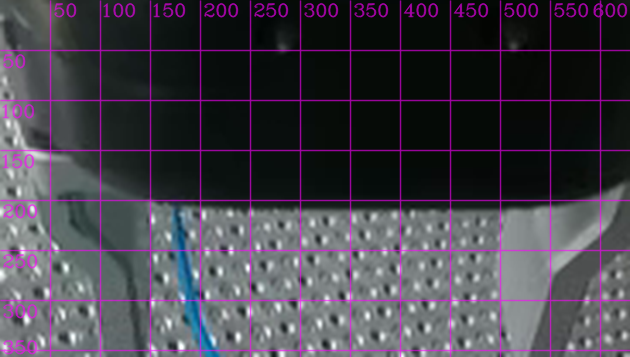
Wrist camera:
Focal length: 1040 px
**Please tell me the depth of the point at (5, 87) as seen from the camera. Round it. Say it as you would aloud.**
fifty-five centimetres

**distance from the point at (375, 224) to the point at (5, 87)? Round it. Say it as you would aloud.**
twenty-one centimetres

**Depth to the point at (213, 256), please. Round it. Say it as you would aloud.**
forty-eight centimetres

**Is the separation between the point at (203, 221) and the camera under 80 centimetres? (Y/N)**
Y

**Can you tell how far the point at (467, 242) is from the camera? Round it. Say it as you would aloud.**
fifty-seven centimetres

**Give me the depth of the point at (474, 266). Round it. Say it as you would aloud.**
fifty-five centimetres

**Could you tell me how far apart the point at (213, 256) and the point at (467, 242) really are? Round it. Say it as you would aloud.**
sixteen centimetres

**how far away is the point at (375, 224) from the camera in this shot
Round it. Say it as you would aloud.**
fifty-five centimetres

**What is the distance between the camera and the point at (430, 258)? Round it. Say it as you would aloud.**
fifty-four centimetres

